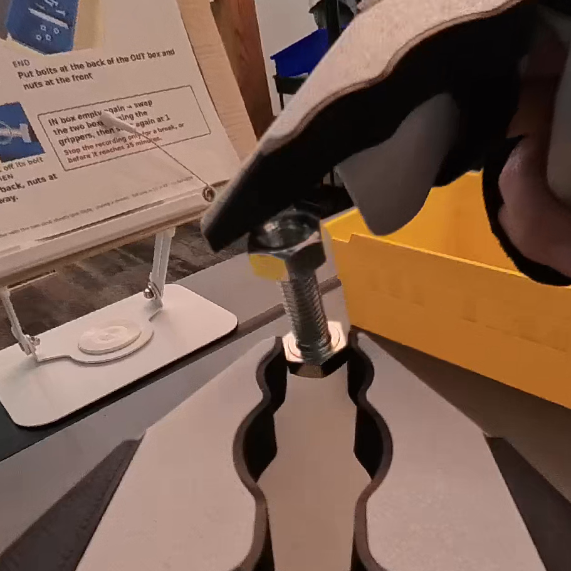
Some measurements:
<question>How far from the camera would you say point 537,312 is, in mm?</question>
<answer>329 mm</answer>
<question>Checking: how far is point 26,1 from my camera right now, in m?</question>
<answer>0.408 m</answer>
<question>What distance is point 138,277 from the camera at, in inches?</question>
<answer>101.6 in</answer>
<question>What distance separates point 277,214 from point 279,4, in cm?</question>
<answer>564.5 cm</answer>
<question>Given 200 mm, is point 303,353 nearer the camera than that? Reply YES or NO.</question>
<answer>YES</answer>
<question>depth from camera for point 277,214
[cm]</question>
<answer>12.2 cm</answer>
